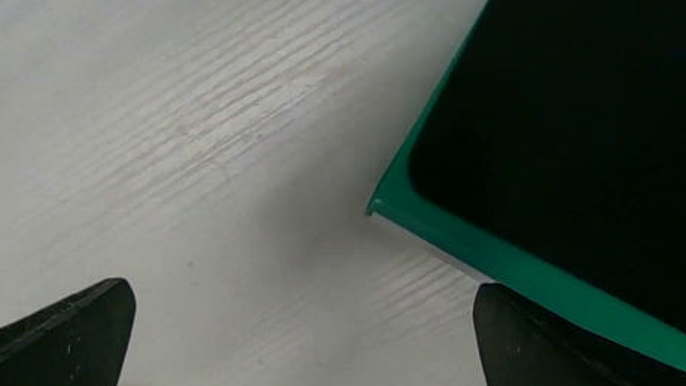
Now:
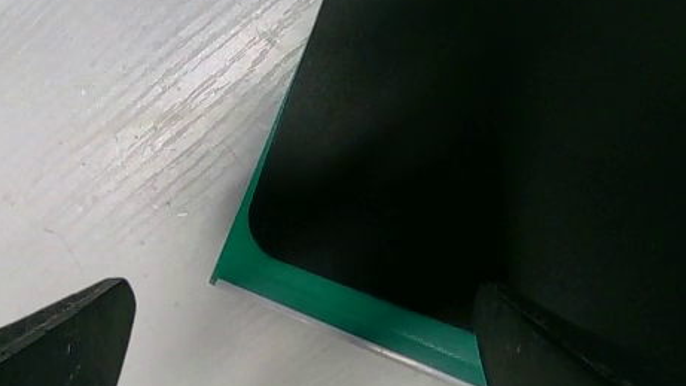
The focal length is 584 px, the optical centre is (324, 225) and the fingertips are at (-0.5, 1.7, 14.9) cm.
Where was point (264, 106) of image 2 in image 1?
[426, 69]
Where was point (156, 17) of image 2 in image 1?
out of view
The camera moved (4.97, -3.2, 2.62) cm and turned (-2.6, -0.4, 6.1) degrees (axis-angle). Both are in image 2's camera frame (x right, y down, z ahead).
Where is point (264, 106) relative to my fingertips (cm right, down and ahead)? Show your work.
Match in image 1: (426, 69)
Lens distortion: small
With the camera's turn undone = (426, 69) rotated by (2.6, 0.4, -6.1) degrees = (413, 30)
Parallax in x = 413 - 264 = 149 px
Pixels from centre = 413 - 324 = 89 px
Depth = (focal length · move right - pixels from centre · move ahead) / parallax = (584 · 4.97 - 89 · 2.62) / 149 = (2902.48 - 233.18) / 149 = 2669.3 / 149 = 17.9 cm
Right of the camera = (x - centre x) · depth / focal length = (264 - 324) · 17.9 / 584 = -1.8 cm
Down from the camera = (y - centre y) · depth / focal length = (106 - 225) · 17.9 / 584 = -3.6 cm
From the fingertips = (right, down, depth) - fingertips = (-1.8, -3.6, 17.9) - (-0.5, 1.7, 14.9) = (-1.3, -5.3, 3.0) cm
Between the fingers? no
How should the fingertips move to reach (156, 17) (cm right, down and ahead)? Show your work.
Match in image 1: out of view, so can't triangulate
Estimated depth ≈ 17.3 cm
Right of the camera = (x - centre x) · depth / focal length = (156 - 324) · 17.3 / 584 = -5.0 cm
Down from the camera = (y - centre y) · depth / focal length = (17 - 225) · 17.3 / 584 = -6.2 cm
From the fingertips = (right, down, depth) - fingertips = (-5.0, -6.2, 17.3) - (-0.5, 1.7, 14.9) = (-4.5, -7.9, 2.4) cm
Between the fingers? no
